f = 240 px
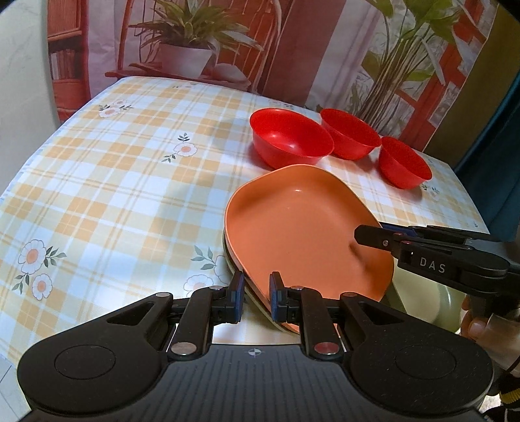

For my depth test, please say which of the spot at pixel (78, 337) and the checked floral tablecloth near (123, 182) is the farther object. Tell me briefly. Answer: The farther one is the checked floral tablecloth near (123, 182).
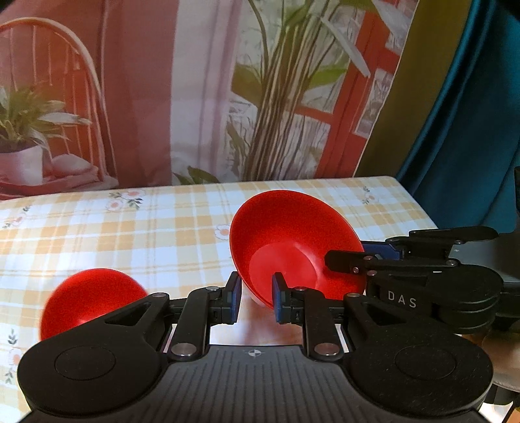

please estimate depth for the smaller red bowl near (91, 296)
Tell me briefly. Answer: 0.170 m from the camera.
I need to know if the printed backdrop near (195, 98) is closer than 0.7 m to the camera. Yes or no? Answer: Yes.
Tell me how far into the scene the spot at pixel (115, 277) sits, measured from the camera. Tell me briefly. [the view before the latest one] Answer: 0.173 m.
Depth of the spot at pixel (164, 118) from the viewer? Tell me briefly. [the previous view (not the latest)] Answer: Close to 0.323 m.
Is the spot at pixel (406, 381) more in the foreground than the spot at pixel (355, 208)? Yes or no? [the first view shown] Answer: Yes.
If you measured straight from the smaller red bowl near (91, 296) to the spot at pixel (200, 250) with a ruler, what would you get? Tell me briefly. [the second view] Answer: Around 0.132 m.
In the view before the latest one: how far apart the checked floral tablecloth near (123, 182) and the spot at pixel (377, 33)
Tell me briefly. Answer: I'd say 0.555 m.
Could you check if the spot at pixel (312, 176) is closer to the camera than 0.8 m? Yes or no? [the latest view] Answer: Yes.
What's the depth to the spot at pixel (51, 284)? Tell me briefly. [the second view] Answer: That's 0.192 m.
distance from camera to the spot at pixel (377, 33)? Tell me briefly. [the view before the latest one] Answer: 0.363 m from the camera.
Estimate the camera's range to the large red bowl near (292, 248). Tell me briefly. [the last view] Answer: Depth: 0.216 m.
